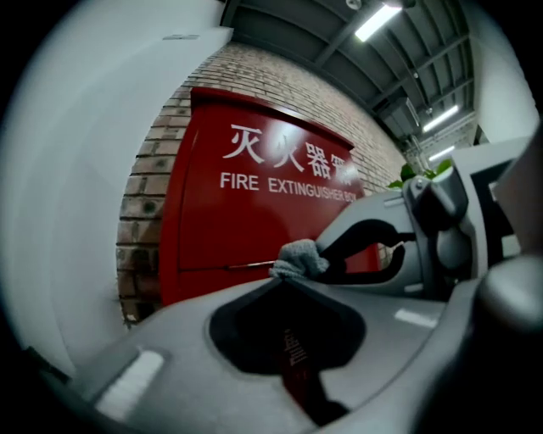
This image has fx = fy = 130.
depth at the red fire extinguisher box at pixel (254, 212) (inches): 5.0
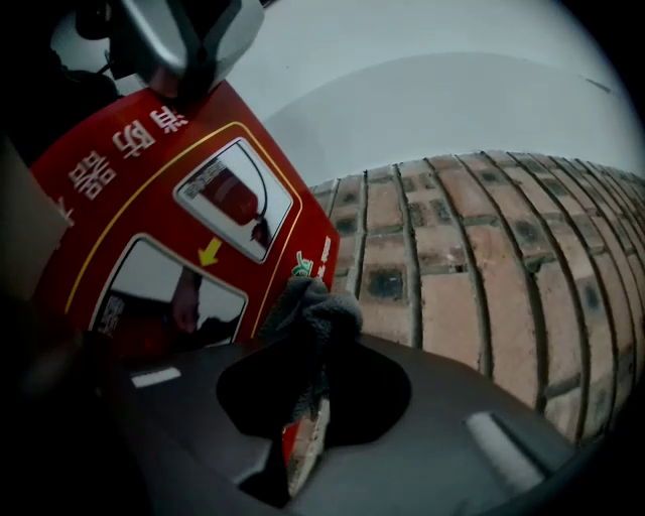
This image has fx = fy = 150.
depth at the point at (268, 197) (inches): 3.8
